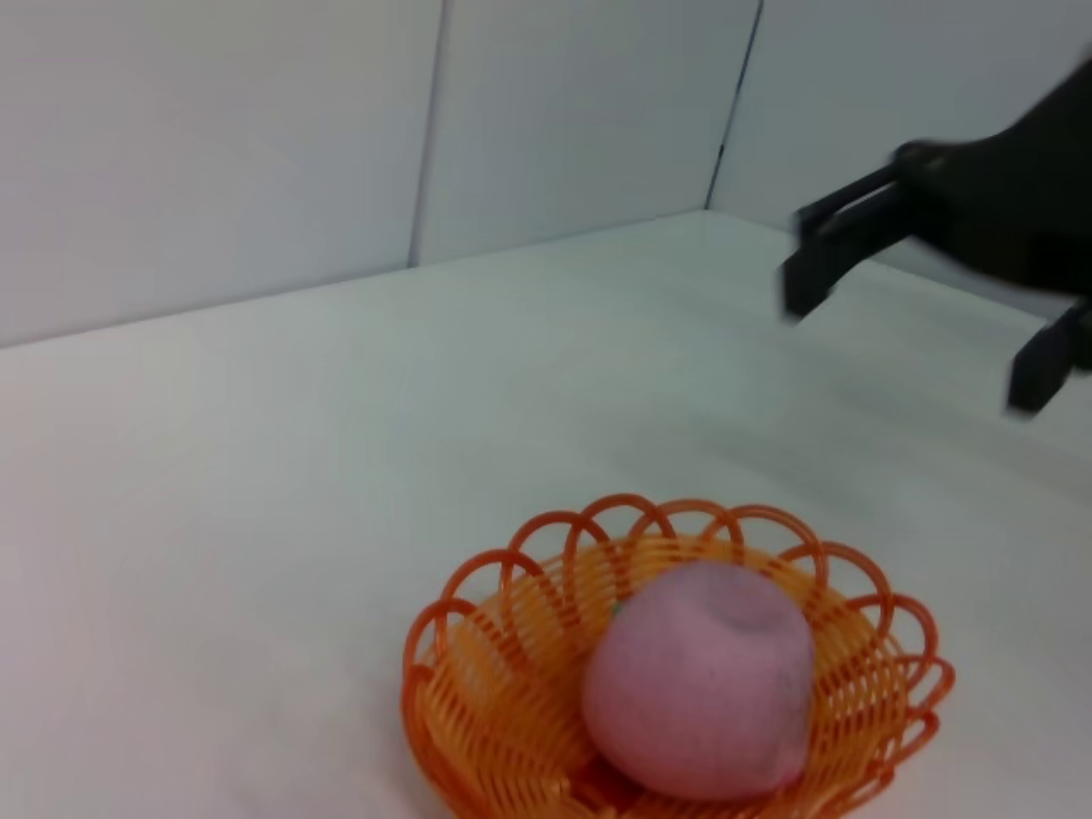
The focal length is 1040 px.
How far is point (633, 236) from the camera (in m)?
0.780
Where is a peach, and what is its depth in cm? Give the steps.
Pixel: (700, 678)
Opposite edges: (585, 673), (813, 689)
Apparent size = √((813 - 585)² + (689 - 673)²) = 229 px
Physical size ≈ 5.9 cm
Distance = focal length × physical size / apparent size = 1040 × 5.9 / 229 = 26.8 cm
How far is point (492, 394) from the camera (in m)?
0.485
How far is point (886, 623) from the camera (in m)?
0.322
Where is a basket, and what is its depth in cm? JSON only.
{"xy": [461, 630], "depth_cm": 28.4}
